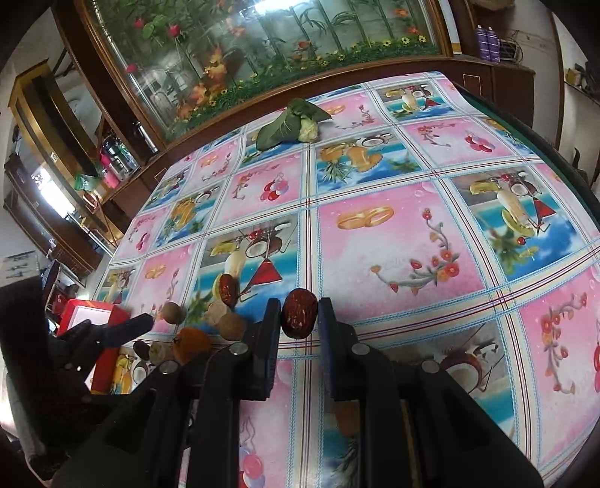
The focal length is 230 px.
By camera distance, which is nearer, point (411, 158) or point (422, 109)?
point (411, 158)

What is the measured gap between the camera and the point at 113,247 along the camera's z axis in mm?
1842

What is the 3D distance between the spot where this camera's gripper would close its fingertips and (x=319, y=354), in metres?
0.040

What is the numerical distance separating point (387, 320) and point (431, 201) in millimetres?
121

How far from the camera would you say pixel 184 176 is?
0.493m

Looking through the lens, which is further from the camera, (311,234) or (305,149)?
(305,149)

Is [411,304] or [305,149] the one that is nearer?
[411,304]

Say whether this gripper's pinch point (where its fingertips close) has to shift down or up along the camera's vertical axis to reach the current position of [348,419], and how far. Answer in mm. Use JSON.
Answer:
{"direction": "down", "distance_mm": 66}

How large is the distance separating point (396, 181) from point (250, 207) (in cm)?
17.8

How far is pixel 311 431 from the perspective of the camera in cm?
10.9

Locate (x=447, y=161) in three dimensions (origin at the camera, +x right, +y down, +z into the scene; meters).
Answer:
(0.172, -0.098, 0.209)

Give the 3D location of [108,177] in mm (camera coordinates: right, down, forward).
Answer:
(-1468, -544, 1281)

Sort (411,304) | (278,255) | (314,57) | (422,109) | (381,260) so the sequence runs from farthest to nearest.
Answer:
(314,57) > (422,109) > (278,255) > (381,260) > (411,304)

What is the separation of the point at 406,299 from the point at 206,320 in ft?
0.561

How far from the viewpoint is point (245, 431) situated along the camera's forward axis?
120 millimetres

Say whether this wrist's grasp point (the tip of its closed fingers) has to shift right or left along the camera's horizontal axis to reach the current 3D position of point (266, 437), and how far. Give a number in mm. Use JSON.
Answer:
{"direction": "left", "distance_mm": 22}

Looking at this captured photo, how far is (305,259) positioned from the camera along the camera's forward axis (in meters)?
0.199

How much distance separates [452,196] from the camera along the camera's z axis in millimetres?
178

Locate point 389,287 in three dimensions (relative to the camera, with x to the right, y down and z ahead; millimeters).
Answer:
(66, 28, 154)

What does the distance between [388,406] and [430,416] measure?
0.54 inches

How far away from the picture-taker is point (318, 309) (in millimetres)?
112

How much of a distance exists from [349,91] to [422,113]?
16.0 centimetres

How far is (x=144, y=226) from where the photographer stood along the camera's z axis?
41.0 centimetres

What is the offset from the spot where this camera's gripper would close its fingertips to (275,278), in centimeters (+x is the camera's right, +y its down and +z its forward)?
(-2.0, -1.0, 7.0)

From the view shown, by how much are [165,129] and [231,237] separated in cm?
141.4

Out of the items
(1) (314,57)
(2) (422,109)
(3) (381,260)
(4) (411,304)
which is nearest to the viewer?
(4) (411,304)

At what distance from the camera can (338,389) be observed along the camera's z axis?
0.063 metres
